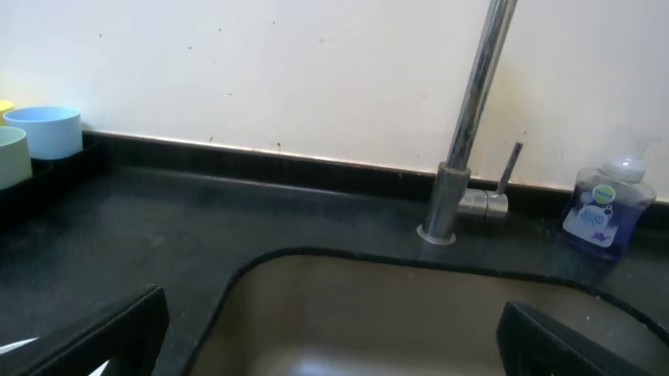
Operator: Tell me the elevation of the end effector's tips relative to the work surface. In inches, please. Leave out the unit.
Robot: 6.7
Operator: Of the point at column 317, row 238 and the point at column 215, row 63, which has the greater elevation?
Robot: point at column 215, row 63
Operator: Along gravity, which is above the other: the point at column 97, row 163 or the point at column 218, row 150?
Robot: point at column 218, row 150
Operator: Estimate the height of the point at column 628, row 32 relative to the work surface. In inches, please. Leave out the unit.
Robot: 10.1
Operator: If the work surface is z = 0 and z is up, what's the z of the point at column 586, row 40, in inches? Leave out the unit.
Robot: 9.6
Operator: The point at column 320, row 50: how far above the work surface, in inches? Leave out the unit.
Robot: 7.8
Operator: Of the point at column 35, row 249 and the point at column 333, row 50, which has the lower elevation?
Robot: point at column 35, row 249
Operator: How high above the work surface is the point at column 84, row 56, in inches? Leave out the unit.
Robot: 6.3
